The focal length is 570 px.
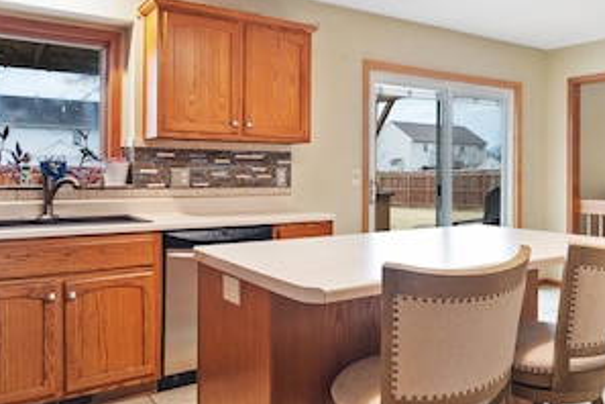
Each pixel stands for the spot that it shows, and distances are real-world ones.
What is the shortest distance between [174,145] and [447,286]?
111 inches

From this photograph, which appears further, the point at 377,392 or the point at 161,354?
the point at 161,354

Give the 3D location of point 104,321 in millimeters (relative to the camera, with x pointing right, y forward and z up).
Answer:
(-937, 3064, -581)

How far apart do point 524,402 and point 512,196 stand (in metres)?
3.48

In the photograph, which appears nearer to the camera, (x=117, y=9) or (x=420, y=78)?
(x=117, y=9)

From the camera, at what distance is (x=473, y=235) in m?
2.44

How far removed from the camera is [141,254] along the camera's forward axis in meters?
3.13

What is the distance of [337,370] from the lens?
1.71 metres

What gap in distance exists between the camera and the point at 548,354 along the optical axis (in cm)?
166

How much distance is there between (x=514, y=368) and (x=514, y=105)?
13.5 feet

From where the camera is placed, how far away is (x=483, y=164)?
521 centimetres

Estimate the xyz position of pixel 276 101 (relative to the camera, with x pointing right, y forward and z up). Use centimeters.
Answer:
(-14, 374, 66)

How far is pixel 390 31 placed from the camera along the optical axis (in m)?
4.52

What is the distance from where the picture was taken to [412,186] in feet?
15.9

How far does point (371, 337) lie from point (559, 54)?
468 centimetres

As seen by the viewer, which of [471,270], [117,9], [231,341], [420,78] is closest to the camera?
[471,270]

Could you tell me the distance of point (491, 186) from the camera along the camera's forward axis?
5.28 metres

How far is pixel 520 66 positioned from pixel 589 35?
70 centimetres

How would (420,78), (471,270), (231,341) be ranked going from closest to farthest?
(471,270) → (231,341) → (420,78)

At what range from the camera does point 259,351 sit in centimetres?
165

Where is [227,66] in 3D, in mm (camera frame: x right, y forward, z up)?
(-429, 3570, 831)

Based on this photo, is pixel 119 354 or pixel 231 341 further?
pixel 119 354

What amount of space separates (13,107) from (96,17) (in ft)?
2.29
